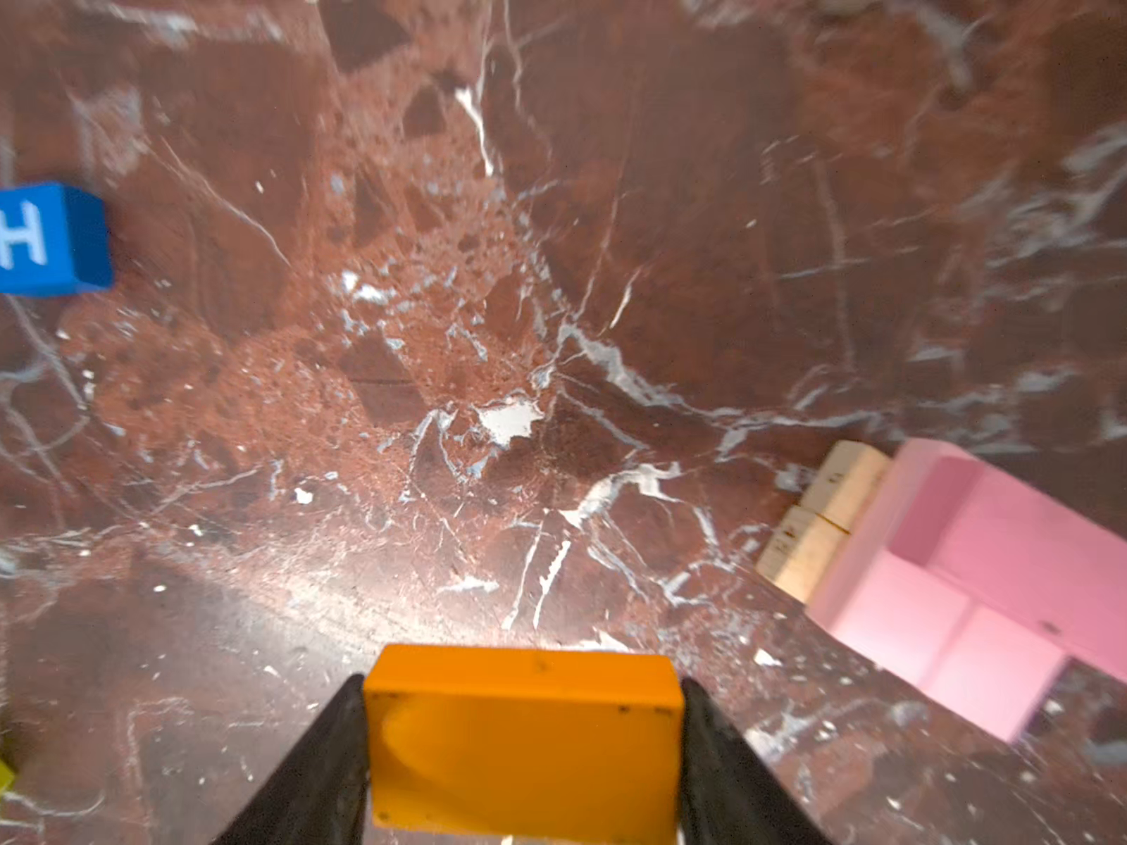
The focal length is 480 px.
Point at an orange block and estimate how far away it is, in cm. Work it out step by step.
Pixel: (516, 741)
Endpoints: (368, 737), (679, 751)
Size in pixels = √((679 - 368)² + (751 - 737)²) = 311 px
Physical size ≈ 5.5 cm
Distance = focal length × physical size / size in pixels = 480 × 5.5 / 311 = 8.5 cm
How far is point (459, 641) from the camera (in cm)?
17.2
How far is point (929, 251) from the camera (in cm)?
15.5
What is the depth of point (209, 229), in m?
0.17
